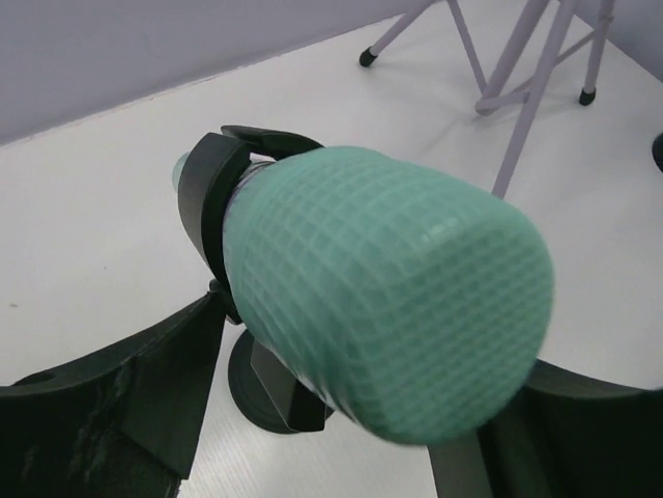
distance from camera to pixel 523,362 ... 6.4 cm.
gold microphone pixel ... No gold microphone in view.
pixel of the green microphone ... 383,301
